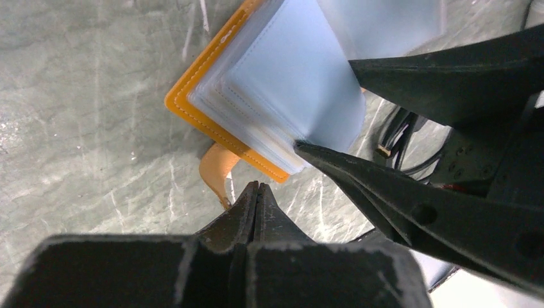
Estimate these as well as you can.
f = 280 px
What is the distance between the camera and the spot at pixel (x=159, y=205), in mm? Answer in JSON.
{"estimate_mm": 167}
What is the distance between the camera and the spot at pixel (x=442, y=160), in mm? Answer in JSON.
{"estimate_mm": 164}
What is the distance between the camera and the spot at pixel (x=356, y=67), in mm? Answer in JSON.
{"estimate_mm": 161}
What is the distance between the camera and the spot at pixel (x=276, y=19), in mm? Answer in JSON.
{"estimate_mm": 120}
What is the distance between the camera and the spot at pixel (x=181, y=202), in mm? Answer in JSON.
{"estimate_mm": 174}
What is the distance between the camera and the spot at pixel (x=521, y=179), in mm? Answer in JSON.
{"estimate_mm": 107}
